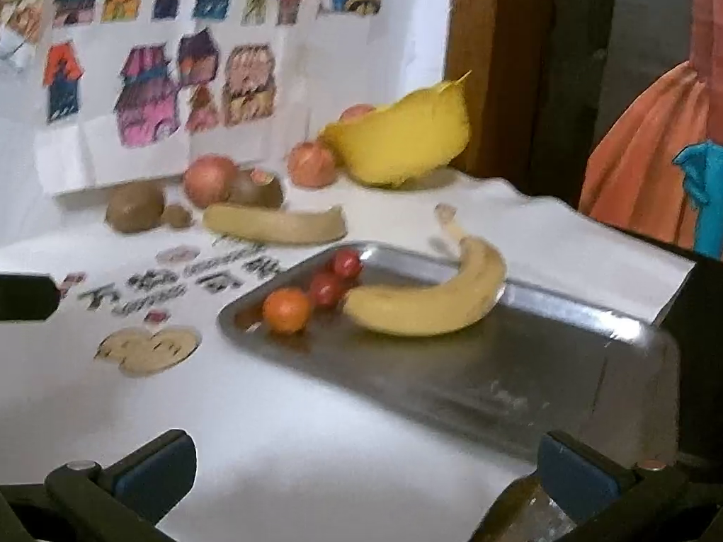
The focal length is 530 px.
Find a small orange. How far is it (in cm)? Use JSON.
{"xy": [287, 309], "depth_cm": 35.6}
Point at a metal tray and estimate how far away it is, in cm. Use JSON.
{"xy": [559, 364], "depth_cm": 35.3}
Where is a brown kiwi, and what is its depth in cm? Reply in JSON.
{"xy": [255, 188], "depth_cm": 52.6}
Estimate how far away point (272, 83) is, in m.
0.63
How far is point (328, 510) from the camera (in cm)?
23.6
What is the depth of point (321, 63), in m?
0.67
